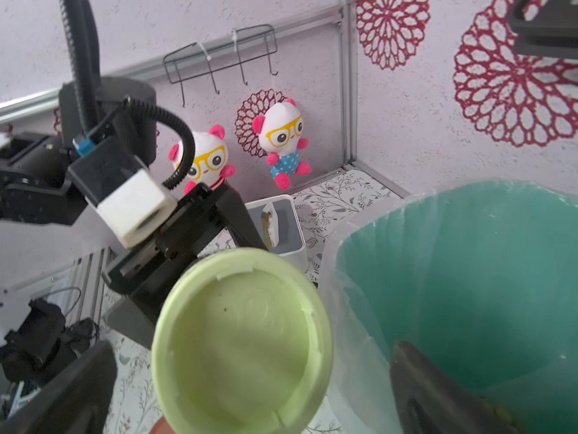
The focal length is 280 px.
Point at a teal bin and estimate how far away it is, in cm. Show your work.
Position in the image: (499, 272)
Endpoints: (490, 181), (490, 401)
Size in pixels = 401 - 181 = 220 px
Real size ≈ 21.9 cm
Depth = focal length · real size / size in pixels = 280 · 21.9 / 220 = 27.9 cm
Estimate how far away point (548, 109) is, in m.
0.387
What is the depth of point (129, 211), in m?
0.143
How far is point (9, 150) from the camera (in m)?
0.232
